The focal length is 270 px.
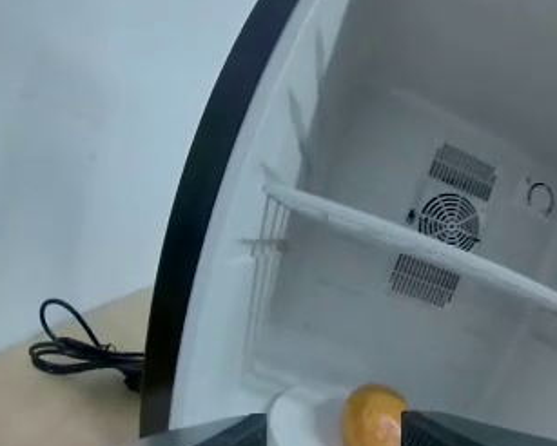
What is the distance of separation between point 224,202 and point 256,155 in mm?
29

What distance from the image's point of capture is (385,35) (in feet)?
0.731

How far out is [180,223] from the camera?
0.436 ft

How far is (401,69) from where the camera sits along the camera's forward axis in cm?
26.5

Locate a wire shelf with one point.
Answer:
(456, 256)

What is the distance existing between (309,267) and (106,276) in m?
0.390

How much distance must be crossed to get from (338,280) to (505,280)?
20.1 centimetres

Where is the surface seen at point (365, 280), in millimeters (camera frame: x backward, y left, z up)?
(-310, -103, -67)

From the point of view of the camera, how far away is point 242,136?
12.9cm

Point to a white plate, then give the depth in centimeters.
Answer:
(312, 445), 19.5 centimeters

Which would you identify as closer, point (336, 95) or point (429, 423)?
point (429, 423)

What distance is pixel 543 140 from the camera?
0.762ft

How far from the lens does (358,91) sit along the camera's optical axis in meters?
0.307

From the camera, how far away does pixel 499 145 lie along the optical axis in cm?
27.8

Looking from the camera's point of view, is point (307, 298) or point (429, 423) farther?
point (307, 298)

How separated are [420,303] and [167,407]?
289 mm

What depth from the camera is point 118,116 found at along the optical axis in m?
0.411

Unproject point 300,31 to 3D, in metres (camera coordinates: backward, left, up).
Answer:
(-0.128, -0.007, 0.096)

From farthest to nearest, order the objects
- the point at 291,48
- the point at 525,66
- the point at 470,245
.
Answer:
the point at 470,245 > the point at 525,66 > the point at 291,48
